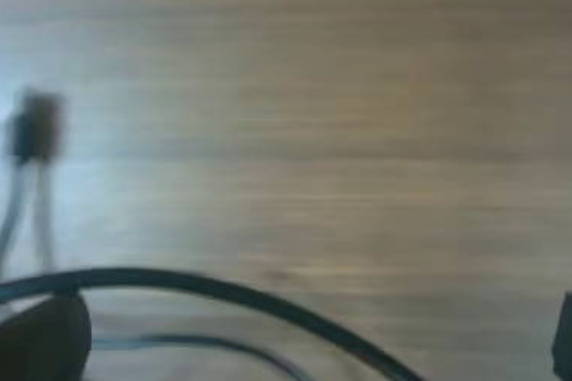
How far is the plug near 34,130 laterally from where the fingertips are, in centimetres?
=> 12.5 to the left
